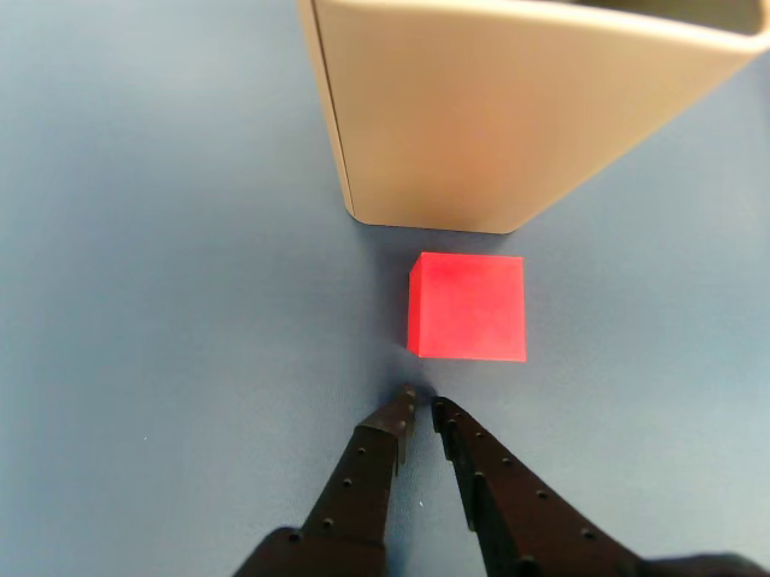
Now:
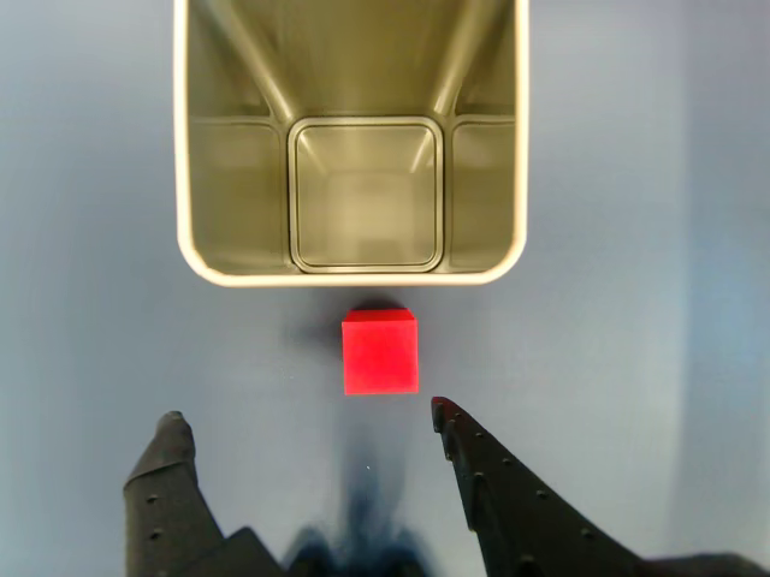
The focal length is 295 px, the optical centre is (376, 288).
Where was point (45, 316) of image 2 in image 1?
out of view
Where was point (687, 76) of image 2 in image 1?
out of view
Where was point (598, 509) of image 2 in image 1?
out of view
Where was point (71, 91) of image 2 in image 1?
out of view
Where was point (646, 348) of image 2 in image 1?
out of view
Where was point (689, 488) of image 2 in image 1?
out of view
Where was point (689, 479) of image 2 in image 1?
out of view
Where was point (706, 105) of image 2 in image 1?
out of view
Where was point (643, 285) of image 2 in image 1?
out of view
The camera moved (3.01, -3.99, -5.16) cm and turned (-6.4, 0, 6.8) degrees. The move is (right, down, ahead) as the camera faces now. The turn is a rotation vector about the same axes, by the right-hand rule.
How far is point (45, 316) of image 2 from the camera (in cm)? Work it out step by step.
Same point in image 1: out of view, so can't triangulate
Estimated depth ≈ 17.0 cm
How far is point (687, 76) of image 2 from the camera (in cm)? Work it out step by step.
Same point in image 1: out of view, so can't triangulate
Estimated depth ≈ 16.3 cm
